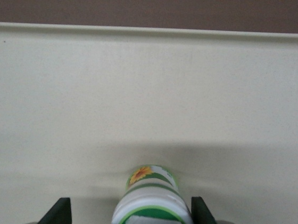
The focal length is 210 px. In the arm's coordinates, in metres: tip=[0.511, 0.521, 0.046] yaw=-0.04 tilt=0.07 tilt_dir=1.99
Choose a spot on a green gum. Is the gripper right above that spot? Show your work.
Green gum: pixel (152, 213)
Where the gripper would land: (132, 198)
Gap right in the picture ≈ 0.015 m
Gap up in the picture ≈ 0.006 m, ignoring height (the point only appears below the landing spot because of the viewpoint)
Picture right, in the arm's axes = (cos(yaw), sin(yaw)) = (cos(-0.04), sin(-0.04)) = (0.999, -0.040)
Picture up, in the arm's axes = (-sin(yaw), cos(yaw)) = (0.040, 0.999)
Move = gap right × picture right + gap up × picture up = 0.015 × (0.999, -0.040) + 0.006 × (0.040, 0.999) = (0.015, 0.005) m
Goal = tip + move = (0.511, 0.521) + (0.015, 0.005) = (0.526, 0.526) m
Distance to move = √(0.015² + 0.005²) = 0.016 m
Lined up (within 0.02 m)? 0.016 < 0.02, so yes
